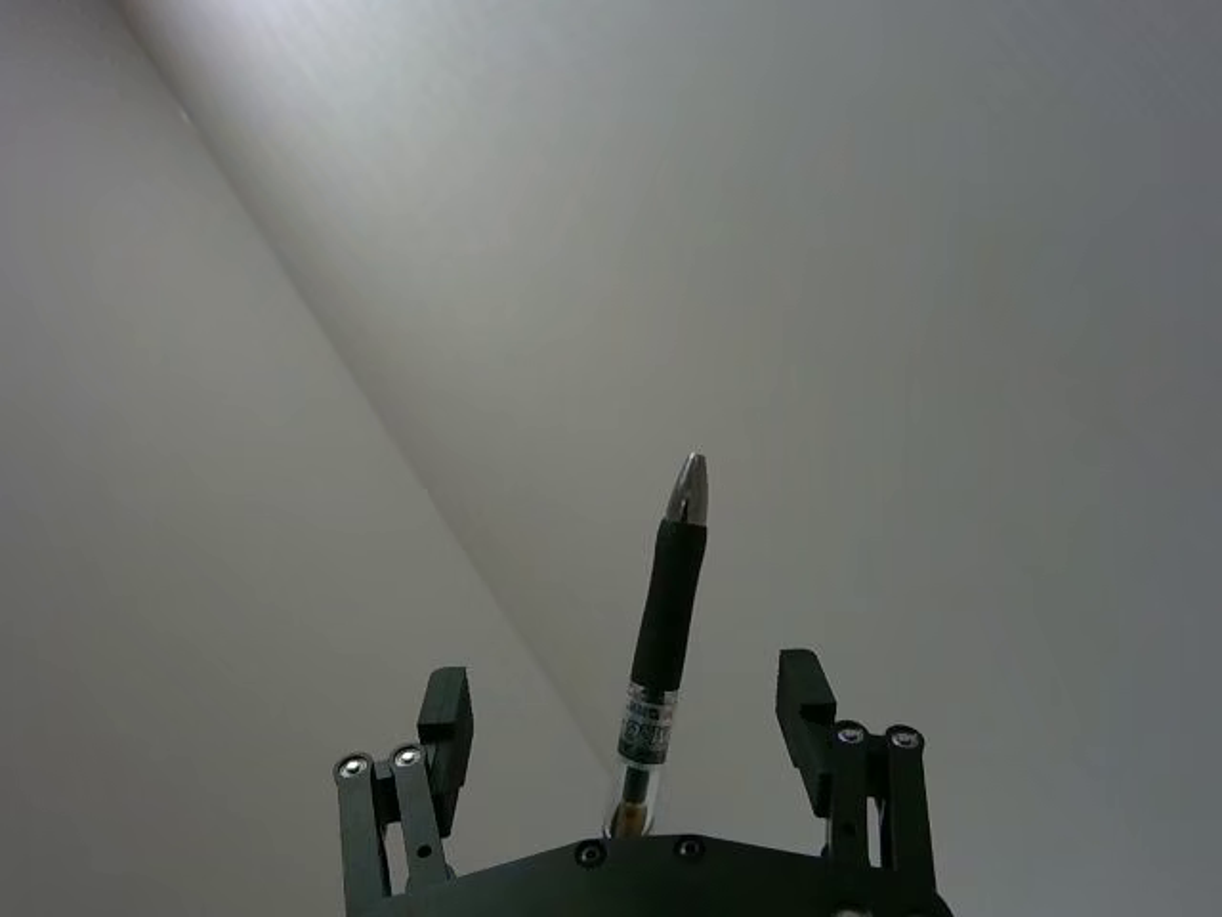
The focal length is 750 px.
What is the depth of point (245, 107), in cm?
76.0
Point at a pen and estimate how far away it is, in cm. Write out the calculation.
Location: (659, 654)
Opposite edges: (638, 642), (685, 651)
Apparent size = √((685 - 638)² + (651 - 642)²) = 48 px
Actual size ≈ 1.1 cm
Depth = focal length × actual size / apparent size = 750 × 1.1 / 48 = 17.2 cm
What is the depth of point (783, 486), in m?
0.390
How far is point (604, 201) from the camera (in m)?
0.401
